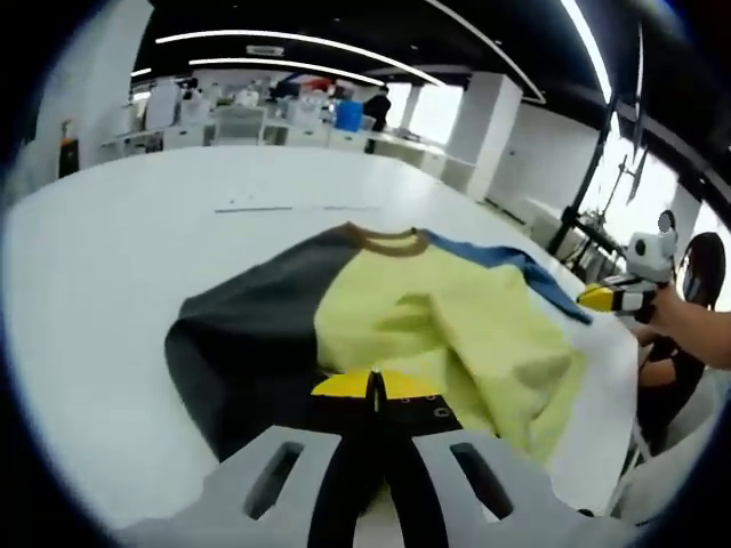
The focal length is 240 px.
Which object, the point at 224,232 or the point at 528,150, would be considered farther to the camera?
the point at 528,150

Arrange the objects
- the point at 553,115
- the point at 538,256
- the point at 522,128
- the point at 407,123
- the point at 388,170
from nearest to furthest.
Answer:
the point at 538,256 < the point at 388,170 < the point at 553,115 < the point at 522,128 < the point at 407,123

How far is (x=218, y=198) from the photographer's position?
32.8 cm

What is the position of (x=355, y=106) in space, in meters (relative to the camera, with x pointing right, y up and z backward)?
(-0.203, 1.695, -2.099)

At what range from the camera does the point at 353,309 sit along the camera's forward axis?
207 mm

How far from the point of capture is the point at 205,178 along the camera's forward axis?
0.386 metres

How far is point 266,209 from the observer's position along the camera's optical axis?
1.085ft

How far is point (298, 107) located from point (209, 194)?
193.5 centimetres

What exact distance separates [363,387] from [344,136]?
93.95 inches

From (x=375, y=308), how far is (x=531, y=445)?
0.614ft

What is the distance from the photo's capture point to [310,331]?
15.4cm

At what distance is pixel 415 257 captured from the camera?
314 mm

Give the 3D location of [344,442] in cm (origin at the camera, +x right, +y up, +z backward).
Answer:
(-0.9, -5.0, -5.8)

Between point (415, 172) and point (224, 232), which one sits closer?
point (224, 232)

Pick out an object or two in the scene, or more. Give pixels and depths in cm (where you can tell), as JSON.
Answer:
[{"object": "white table", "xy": [126, 285]}, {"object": "garment", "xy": [400, 331], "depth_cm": 18.8}]

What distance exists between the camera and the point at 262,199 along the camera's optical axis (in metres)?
0.355

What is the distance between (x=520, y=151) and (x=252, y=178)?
16.046 ft

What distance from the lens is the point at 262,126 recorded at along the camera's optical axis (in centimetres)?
162.4
